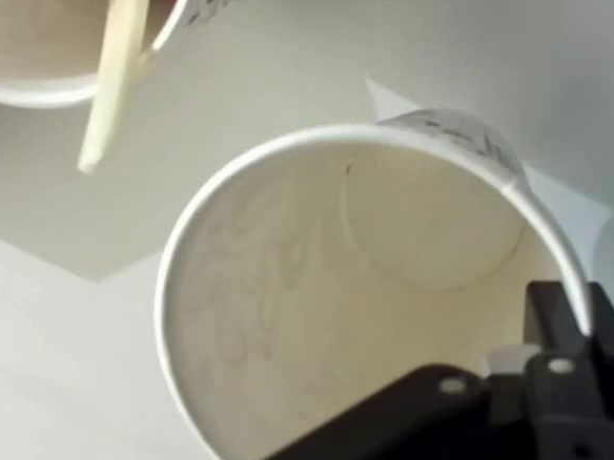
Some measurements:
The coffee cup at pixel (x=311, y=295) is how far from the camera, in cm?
21.3 cm
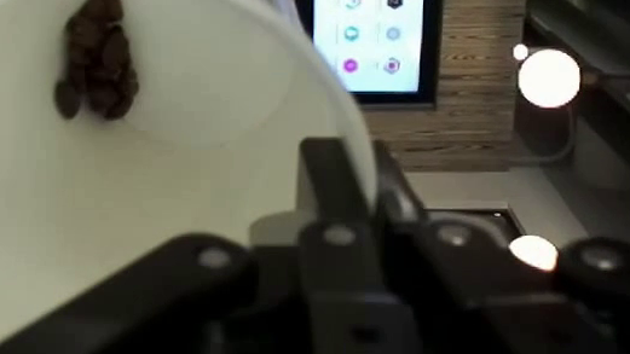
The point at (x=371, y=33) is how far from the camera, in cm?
400.4 cm
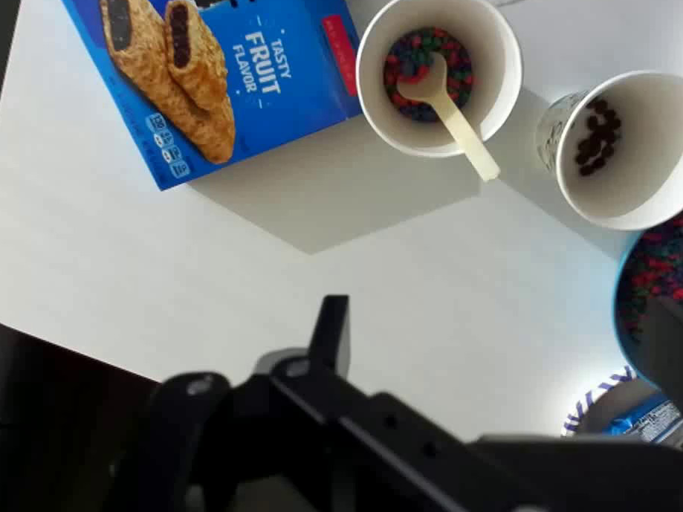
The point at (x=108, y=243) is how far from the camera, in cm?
45.8 cm
